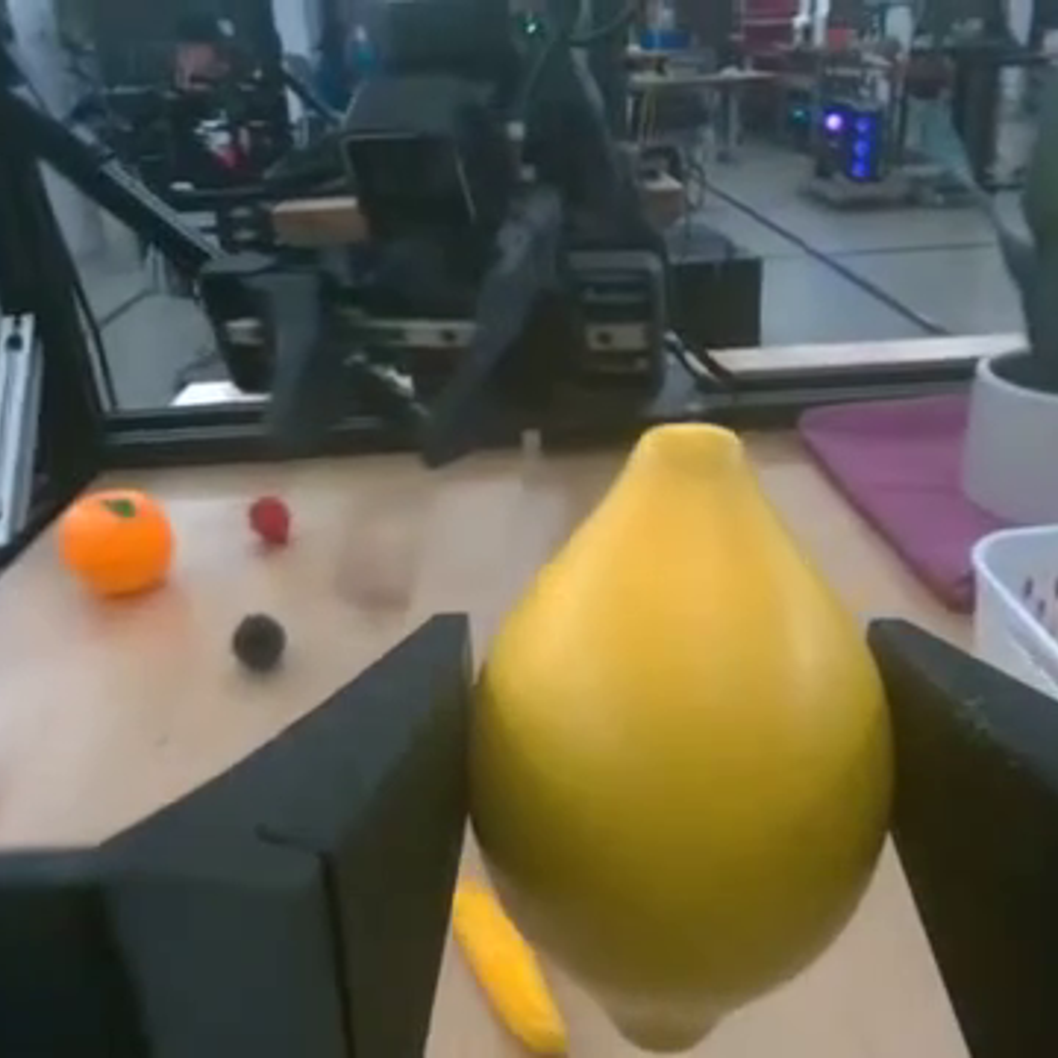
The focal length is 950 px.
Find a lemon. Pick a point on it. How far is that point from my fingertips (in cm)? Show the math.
Where the fingertips would meet: at (659, 683), depth ≈ 10.9 cm
Lemon: at (680, 730), depth ≈ 8.6 cm
Ahead = object depth − fingertip depth = 8.6 − 10.9 = -2.3 cm
Right of the fingertips ≈ 0.0 cm
Down from the fingertips ≈ 0.0 cm
Straight-line distance = √(ahead² + right² + down²) = √((-2.3)² + 0.0² + 0.0²) = 2.3 cm
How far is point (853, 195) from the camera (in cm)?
504.7
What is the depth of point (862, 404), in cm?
64.6
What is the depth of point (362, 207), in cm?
35.6
